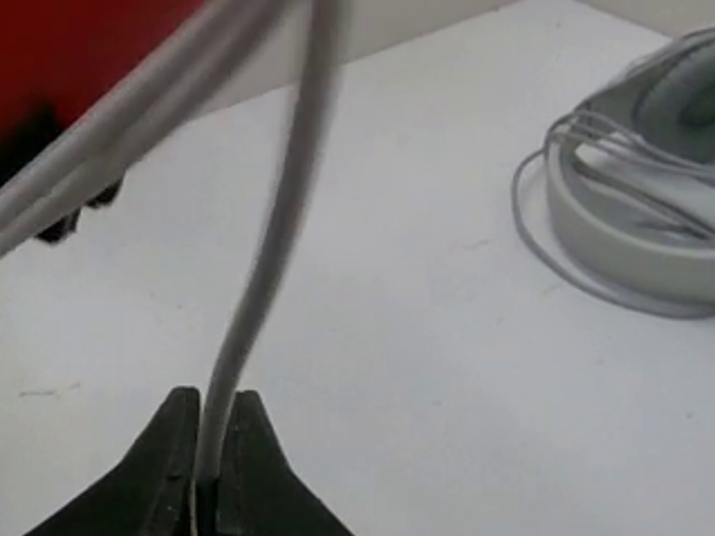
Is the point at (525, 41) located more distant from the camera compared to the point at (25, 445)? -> yes
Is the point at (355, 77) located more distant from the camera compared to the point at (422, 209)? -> yes
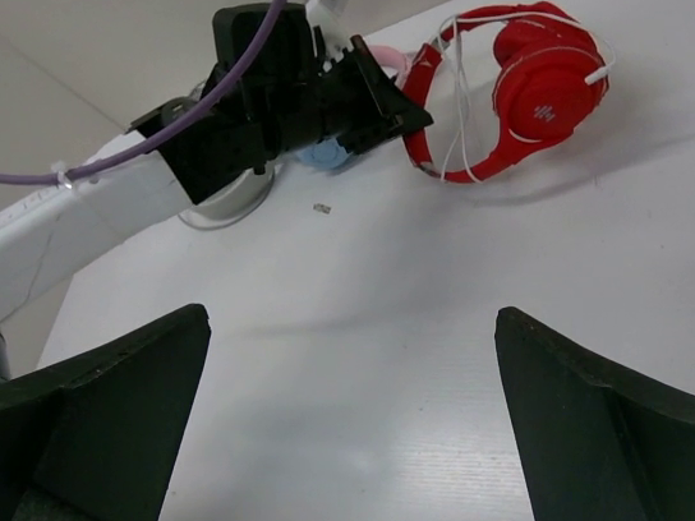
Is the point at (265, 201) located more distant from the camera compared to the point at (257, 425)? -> yes
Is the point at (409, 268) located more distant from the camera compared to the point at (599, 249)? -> yes
